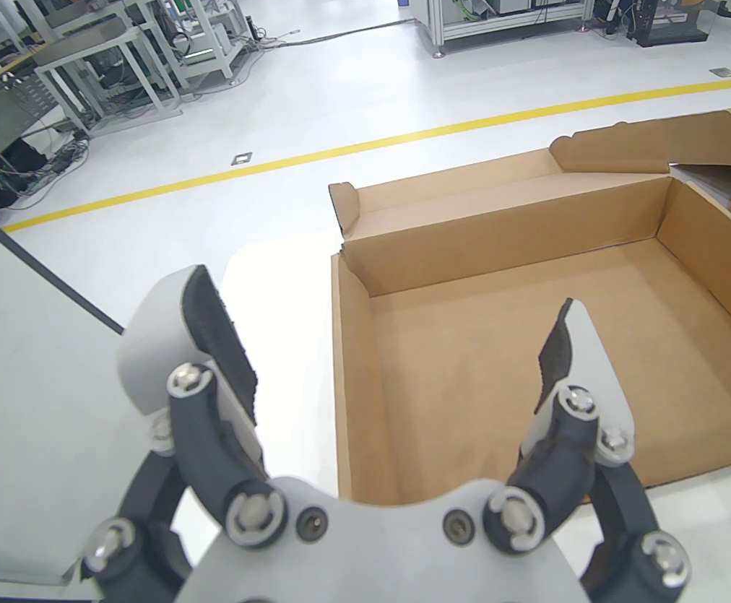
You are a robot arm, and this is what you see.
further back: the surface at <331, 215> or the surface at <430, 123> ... The surface at <430, 123>.
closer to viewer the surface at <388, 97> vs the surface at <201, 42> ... The surface at <388, 97>.
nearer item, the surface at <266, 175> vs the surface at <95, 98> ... The surface at <266, 175>.
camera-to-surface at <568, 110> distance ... 1.80 m.
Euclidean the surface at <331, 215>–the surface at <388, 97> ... 1.28 m.
